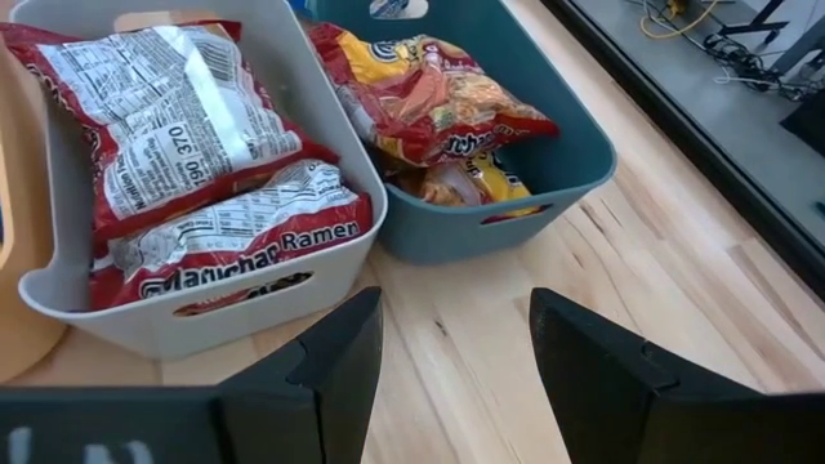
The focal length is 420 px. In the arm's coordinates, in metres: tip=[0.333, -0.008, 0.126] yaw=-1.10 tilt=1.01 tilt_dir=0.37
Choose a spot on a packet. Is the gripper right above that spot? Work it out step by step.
Packet: at (431, 110)
Spot straight below the gripper: (396, 429)
Offset right in the image ≈ -0.001 m
Offset up in the image ≈ 0.119 m
Image right, in the arm's axes = (cos(yaw), sin(yaw)) = (cos(-1.10), sin(-1.10)) = (0.454, -0.891)
Image up, in the arm's axes = (-sin(yaw), cos(yaw)) = (0.891, 0.454)
Move = offset right * image right + offset up * image up = -0.001 * (0.454, -0.891) + 0.119 * (0.891, 0.454) = (0.106, 0.055) m
Target = tip + move = (0.333, -0.008) + (0.106, 0.055) = (0.439, 0.047) m
Distance to move = sqrt(0.106^2 + 0.055^2) = 0.119 m
Lined up (within 0.02 m)? 0.119 >= 0.02, so no
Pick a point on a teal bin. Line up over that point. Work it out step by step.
Teal bin: at (433, 233)
Spot straight below the gripper: (396, 429)
Offset right in the image ≈ 0.010 m
Offset up in the image ≈ 0.086 m
Image right, in the arm's axes = (cos(yaw), sin(yaw)) = (cos(-1.10), sin(-1.10)) = (0.454, -0.891)
Image up, in the arm's axes = (-sin(yaw), cos(yaw)) = (0.891, 0.454)
Move = offset right * image right + offset up * image up = 0.010 * (0.454, -0.891) + 0.086 * (0.891, 0.454) = (0.081, 0.030) m
Target = tip + move = (0.333, -0.008) + (0.081, 0.030) = (0.414, 0.022) m
Distance to move = sqrt(0.081^2 + 0.030^2) = 0.086 m
Lined up before moving (within 0.02 m)? 0.086 >= 0.02, so no
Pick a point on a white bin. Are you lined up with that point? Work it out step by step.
White bin: at (142, 326)
Spot straight below the gripper: (396, 429)
Offset right in the image ≈ -0.112 m
Offset up in the image ≈ 0.021 m
Image right, in the arm's axes = (cos(yaw), sin(yaw)) = (cos(-1.10), sin(-1.10)) = (0.454, -0.891)
Image up, in the arm's axes = (-sin(yaw), cos(yaw)) = (0.891, 0.454)
Move = offset right * image right + offset up * image up = -0.112 * (0.454, -0.891) + 0.021 * (0.891, 0.454) = (-0.032, 0.109) m
Target = tip + move = (0.333, -0.008) + (-0.032, 0.109) = (0.301, 0.101) m
Distance to move = sqrt((-0.032)^2 + 0.109^2) = 0.114 m
Lined up (within 0.02 m)? 0.114 >= 0.02, so no
